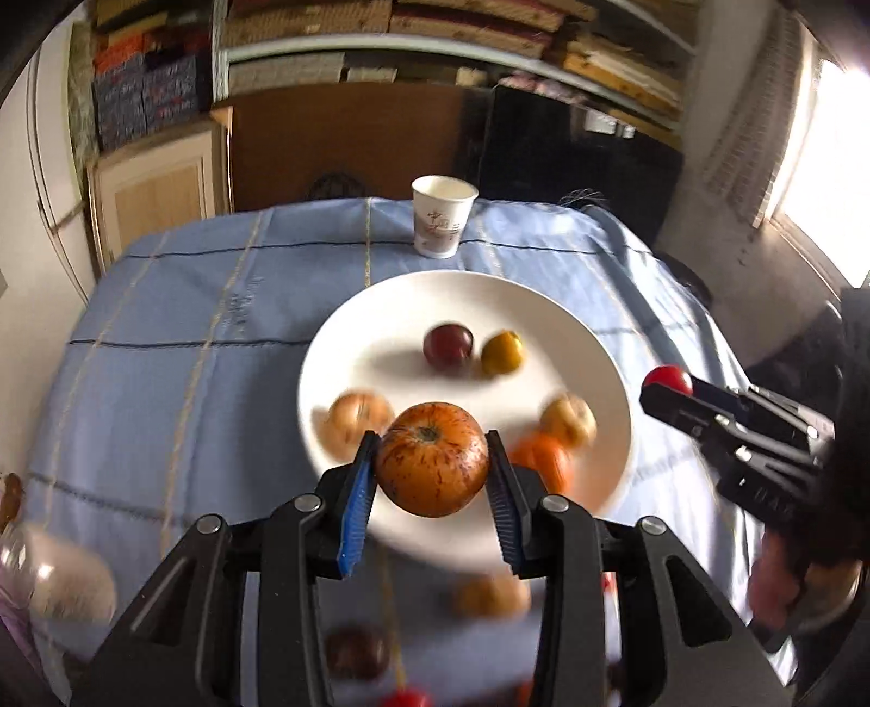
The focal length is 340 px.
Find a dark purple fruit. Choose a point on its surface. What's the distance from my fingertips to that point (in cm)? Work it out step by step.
Where the fingertips would meet: at (429, 445), depth: about 13.1 cm
Dark purple fruit: at (448, 347), depth: about 24.9 cm
Forward = object depth - fingertip depth = 24.9 - 13.1 = 11.8 cm
Right of the fingertips: about 1.4 cm
Down from the fingertips: about -4.3 cm
Total distance = sqrt(forward^2 + right^2 + down^2) = sqrt(11.8^2 + 1.4^2 + (-4.3)^2) = 12.6 cm
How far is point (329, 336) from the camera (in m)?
0.25
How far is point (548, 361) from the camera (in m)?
0.30
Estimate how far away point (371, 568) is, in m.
0.18
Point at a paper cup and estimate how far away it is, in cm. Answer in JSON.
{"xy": [442, 199], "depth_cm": 32.3}
